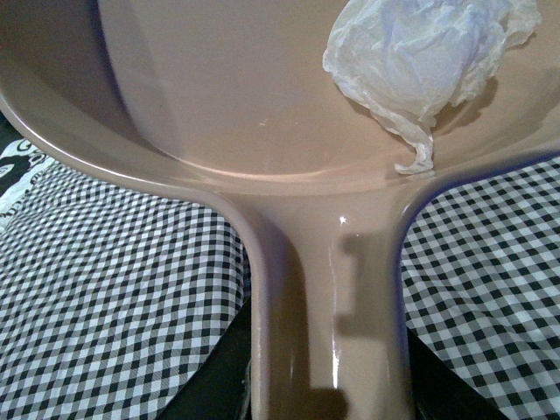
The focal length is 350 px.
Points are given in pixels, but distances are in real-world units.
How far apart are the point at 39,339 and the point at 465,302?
0.526m

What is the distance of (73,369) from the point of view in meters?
0.405

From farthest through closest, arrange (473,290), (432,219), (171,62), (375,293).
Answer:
(432,219), (473,290), (171,62), (375,293)

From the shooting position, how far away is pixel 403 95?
125 mm

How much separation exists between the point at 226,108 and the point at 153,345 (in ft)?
1.118

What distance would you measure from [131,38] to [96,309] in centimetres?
40.7

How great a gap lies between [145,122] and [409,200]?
12.1 centimetres

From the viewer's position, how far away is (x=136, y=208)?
0.606 m

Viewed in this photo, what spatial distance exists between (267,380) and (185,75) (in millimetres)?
133

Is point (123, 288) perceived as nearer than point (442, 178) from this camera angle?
No

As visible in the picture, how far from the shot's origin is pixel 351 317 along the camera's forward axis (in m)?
0.077

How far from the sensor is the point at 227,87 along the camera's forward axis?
15.0cm

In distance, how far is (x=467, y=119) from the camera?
125mm

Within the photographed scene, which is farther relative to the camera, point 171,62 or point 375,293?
point 171,62

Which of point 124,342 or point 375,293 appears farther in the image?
point 124,342

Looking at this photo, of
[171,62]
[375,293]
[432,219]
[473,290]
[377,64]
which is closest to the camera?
[375,293]

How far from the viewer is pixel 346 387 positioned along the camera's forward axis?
74 mm

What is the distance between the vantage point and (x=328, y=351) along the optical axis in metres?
0.078

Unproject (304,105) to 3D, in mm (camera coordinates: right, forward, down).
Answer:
(10, 144, -45)

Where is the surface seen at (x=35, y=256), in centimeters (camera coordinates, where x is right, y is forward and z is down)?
(-41.6, 58.9, 7.1)

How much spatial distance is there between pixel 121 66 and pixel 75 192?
656 millimetres

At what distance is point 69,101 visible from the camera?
13.6 cm

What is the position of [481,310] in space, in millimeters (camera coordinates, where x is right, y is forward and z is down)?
(221, 378, 104)
